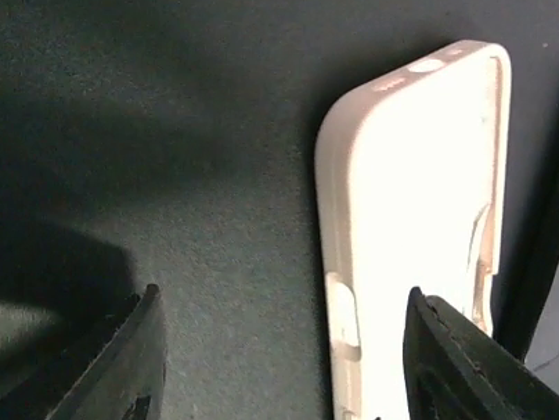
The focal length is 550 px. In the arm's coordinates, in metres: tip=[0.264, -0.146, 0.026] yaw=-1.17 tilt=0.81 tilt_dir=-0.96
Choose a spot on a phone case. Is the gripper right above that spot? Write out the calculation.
Phone case: at (413, 142)
Where the gripper would land: (214, 281)
Error right in the image ≈ 0.056 m
Error up in the image ≈ 0.019 m
Image right, in the arm's axes = (cos(yaw), sin(yaw)) = (cos(-1.17), sin(-1.17)) = (0.390, -0.921)
Image up, in the arm's axes = (-sin(yaw), cos(yaw)) = (0.921, 0.390)
Move = error right · image right + error up · image up = 0.056 · (0.390, -0.921) + 0.019 · (0.921, 0.390) = (0.039, -0.044) m
Goal = tip + move = (0.264, -0.146) + (0.039, -0.044) = (0.303, -0.190) m
Distance to move = √(0.039² + (-0.044)²) = 0.059 m
Lined up (within 0.02 m)? 0.059 ≥ 0.02, so no
